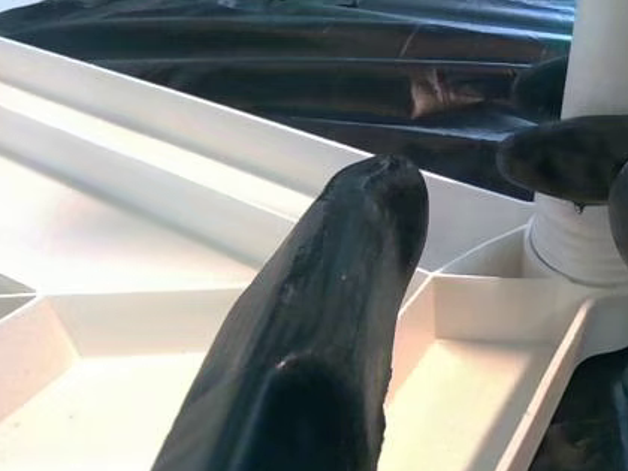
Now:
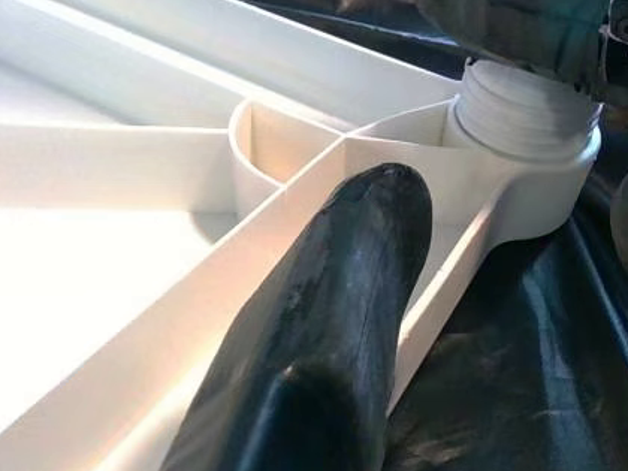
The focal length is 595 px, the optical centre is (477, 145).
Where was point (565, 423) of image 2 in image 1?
out of view
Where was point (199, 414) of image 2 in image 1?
on the gripper
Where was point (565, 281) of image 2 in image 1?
out of view
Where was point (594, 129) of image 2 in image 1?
out of view
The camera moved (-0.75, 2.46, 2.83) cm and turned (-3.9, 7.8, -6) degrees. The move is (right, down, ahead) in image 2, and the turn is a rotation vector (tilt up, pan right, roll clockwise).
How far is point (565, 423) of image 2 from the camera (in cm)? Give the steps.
Same point in image 1: out of view, so can't triangulate
Depth by eye: about 14.8 cm
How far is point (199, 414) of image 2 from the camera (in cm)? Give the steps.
Same point in image 1: it moves with the camera, so can't triangulate
Depth by eye: about 6.0 cm
